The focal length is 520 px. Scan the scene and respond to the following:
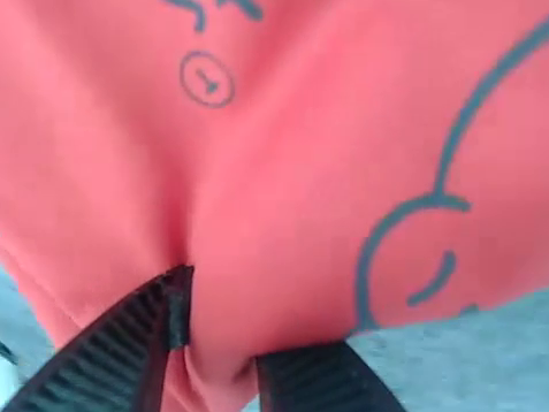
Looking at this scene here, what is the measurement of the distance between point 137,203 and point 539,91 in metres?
0.096

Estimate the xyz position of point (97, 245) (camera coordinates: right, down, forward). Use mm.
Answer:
(-53, 12, 152)

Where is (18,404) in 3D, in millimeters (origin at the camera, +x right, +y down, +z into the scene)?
(-41, 32, 83)

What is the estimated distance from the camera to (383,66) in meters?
0.102

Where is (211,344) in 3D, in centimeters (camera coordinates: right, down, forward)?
(-1.5, 3.3, 12.3)

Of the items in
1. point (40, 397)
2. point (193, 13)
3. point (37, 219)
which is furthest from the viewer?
point (37, 219)

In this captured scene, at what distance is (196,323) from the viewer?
12.5 cm

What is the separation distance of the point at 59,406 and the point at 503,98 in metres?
0.098

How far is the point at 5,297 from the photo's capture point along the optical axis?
0.202 metres

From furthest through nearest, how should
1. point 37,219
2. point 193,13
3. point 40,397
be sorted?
1. point 37,219
2. point 193,13
3. point 40,397

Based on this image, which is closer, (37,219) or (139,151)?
(139,151)

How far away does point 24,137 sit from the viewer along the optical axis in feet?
0.455

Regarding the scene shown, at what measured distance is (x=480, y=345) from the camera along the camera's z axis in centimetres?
15.0

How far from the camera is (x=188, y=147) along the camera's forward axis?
0.127m

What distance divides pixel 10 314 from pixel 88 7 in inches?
5.71

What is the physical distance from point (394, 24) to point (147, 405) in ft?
0.271

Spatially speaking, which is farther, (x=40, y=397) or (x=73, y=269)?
(x=73, y=269)

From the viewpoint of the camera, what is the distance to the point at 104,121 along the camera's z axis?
128 millimetres

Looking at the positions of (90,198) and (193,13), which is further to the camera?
(90,198)

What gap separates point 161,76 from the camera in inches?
4.68

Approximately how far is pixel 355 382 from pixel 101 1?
3.73 inches

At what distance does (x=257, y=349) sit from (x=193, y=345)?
19 millimetres

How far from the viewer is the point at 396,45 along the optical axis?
0.100 m
